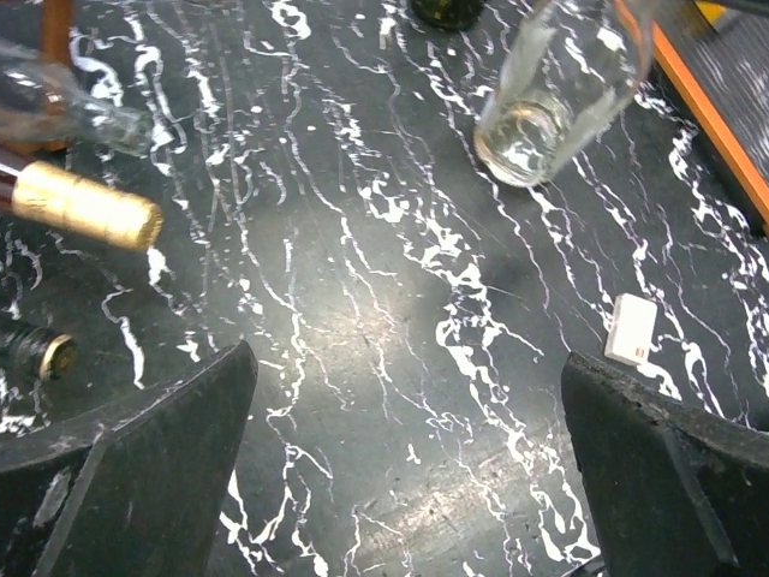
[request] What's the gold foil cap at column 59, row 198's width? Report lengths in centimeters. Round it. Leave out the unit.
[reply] 3
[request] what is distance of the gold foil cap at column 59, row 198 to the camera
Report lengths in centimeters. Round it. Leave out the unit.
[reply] 26
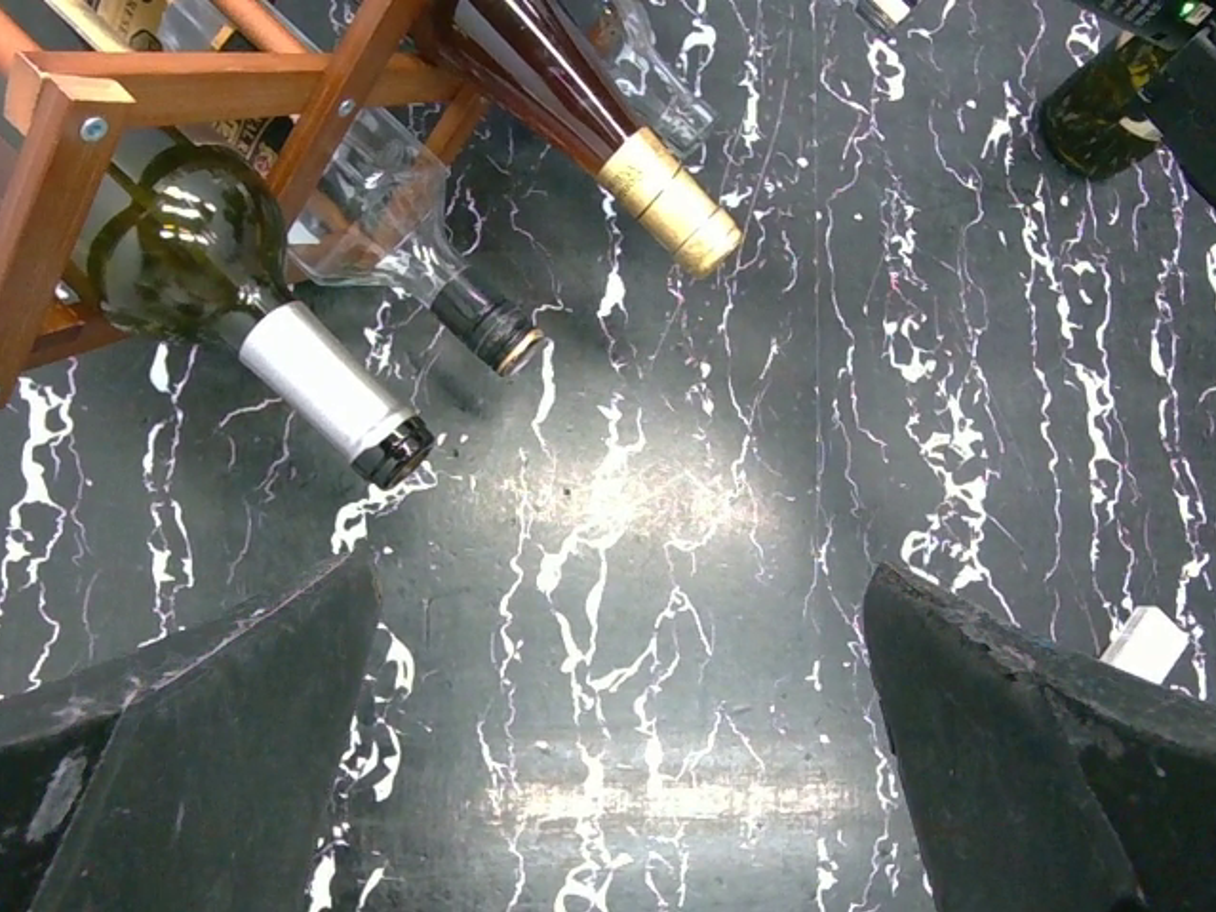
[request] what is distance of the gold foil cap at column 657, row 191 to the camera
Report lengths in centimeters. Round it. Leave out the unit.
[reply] 34
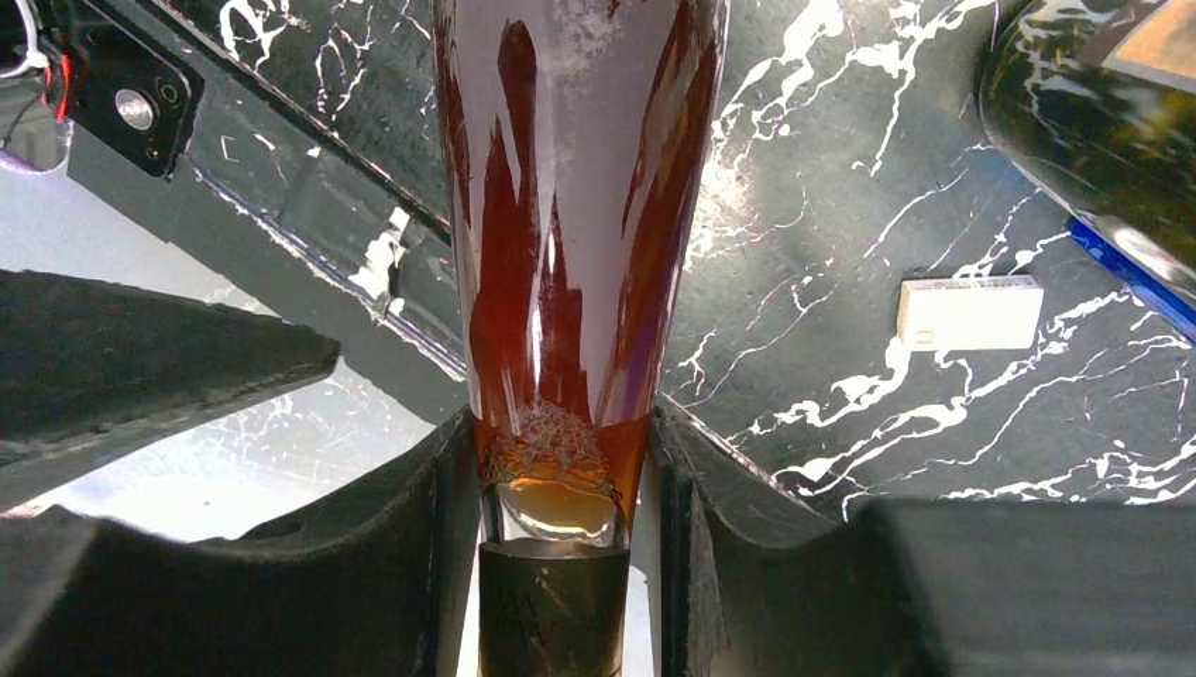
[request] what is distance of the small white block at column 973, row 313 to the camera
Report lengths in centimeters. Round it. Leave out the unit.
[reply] 28
